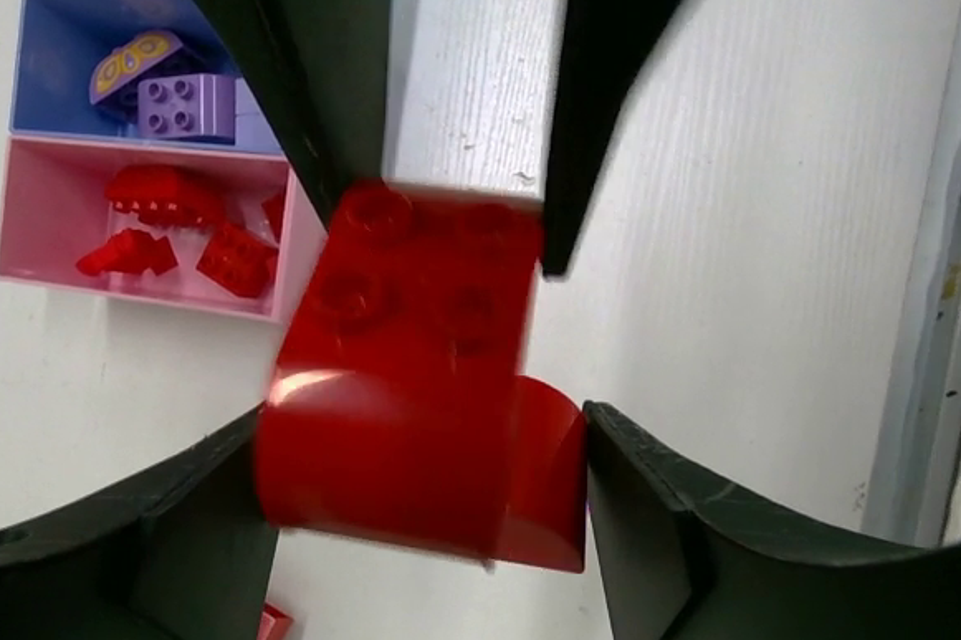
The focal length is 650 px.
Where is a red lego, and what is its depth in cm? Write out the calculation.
Location: (240, 260)
Opposite edges: (224, 286), (254, 237)
Span in the image = sqrt((254 - 224)^2 + (286 - 237)^2) = 57 px
True span: about 3.1 cm
Depth = focal length * true span / span in the image = 650 * 3.1 / 57 = 35.4 cm
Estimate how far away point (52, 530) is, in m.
0.078
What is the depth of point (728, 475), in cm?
30.9
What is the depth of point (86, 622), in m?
0.070
